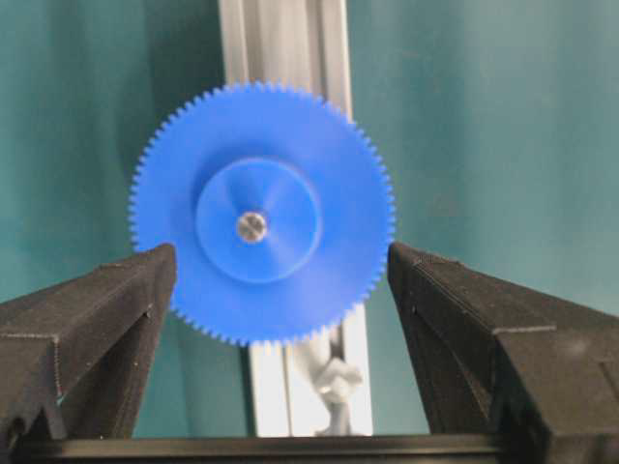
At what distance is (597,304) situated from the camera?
0.330 m

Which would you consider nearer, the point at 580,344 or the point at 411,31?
the point at 580,344

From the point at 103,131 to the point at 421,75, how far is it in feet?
0.569

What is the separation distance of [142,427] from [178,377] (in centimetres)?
3.9

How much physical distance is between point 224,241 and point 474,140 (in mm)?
145

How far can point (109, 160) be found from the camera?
337 mm

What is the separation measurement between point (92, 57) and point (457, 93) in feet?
0.641

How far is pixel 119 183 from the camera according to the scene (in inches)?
13.30

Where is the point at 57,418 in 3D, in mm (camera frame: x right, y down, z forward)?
(-41, 32, 104)

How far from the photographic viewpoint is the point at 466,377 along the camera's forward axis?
0.129 m

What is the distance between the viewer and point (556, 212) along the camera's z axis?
32.6 cm

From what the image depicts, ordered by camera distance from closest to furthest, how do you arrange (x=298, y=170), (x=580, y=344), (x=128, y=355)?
(x=580, y=344), (x=128, y=355), (x=298, y=170)

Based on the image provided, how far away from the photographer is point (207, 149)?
0.277m

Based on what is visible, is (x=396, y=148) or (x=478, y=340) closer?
(x=478, y=340)

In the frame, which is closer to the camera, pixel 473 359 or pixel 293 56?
pixel 473 359

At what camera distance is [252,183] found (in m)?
0.268

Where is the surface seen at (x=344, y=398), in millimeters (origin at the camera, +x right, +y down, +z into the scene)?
(23, 86, 308)

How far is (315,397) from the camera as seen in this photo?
318 mm

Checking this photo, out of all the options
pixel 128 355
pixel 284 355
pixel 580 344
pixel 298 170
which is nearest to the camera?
pixel 580 344

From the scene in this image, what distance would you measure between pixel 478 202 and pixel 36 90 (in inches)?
9.70

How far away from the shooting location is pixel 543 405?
86 millimetres

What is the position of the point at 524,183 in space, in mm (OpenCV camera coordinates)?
(120, -24, 325)

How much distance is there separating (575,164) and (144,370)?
10.40 inches
